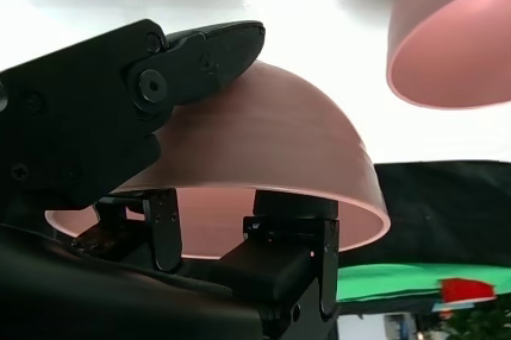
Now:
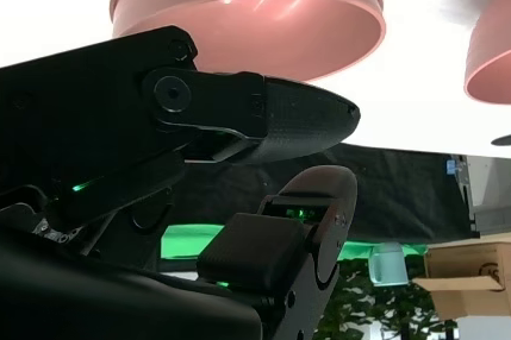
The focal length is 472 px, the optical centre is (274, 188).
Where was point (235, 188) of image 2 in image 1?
[399, 224]
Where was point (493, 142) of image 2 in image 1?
out of view
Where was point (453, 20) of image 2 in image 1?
out of view
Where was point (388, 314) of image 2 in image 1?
out of view
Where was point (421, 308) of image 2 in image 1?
out of view
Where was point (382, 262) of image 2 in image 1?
out of view
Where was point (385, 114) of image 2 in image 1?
out of view
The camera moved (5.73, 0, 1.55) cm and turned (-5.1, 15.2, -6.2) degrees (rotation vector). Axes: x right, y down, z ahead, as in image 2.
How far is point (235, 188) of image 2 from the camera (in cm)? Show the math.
Same point in image 1: (399, 224)
Lens distortion: small
With the camera's turn undone = (399, 224) rotated by (5.1, -15.2, 6.2) degrees = (269, 187)
Disparity in x = 269 - 235 = 34 px
Pixels from centre = 269 - 274 = -5 px
Depth = (focal length * move right - pixels from centre * move ahead) / disparity = (472 * 5.73 - (-5) * 1.55) / 34 = (2704.56 - (-7.75)) / 34 = 2712.31 / 34 = 79.8 cm
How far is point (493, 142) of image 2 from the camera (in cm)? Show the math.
Same point in image 1: out of view, so can't triangulate
Estimated depth: about 60.6 cm
